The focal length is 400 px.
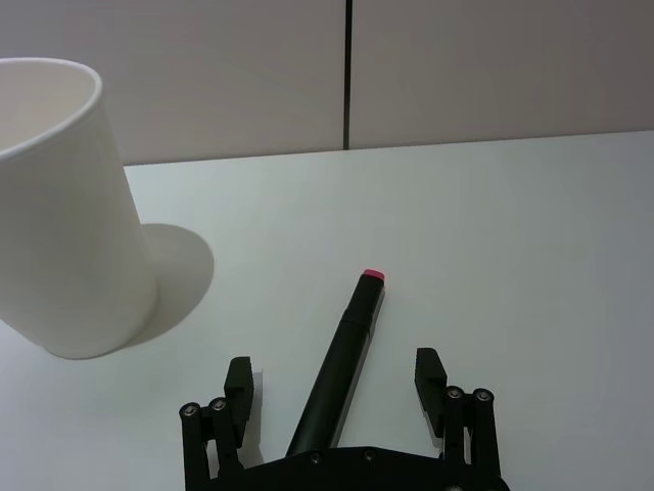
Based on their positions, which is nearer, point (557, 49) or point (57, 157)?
point (57, 157)

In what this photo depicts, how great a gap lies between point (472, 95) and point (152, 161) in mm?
249

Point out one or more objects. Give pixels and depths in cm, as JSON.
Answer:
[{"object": "thick pen", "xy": [363, 301], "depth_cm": 20.5}]

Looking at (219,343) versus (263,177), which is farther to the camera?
(263,177)

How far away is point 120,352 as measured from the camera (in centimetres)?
20.7

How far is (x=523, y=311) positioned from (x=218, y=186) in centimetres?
21.7

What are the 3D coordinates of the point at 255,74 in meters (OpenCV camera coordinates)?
(-0.047, -0.118, 0.274)

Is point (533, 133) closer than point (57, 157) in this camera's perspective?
No

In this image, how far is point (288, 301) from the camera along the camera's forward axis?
23.1 cm

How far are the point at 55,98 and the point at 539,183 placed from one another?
305mm

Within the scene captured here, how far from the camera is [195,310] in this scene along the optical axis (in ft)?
0.732

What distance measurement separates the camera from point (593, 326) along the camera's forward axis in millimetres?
223

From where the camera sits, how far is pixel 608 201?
289 millimetres

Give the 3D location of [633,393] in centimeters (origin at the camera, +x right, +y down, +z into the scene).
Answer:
(15.3, 7.3, 19.8)

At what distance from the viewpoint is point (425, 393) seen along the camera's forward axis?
156 millimetres

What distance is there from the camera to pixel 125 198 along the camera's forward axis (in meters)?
0.174

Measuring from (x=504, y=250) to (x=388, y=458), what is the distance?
186mm

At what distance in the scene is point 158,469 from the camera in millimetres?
179
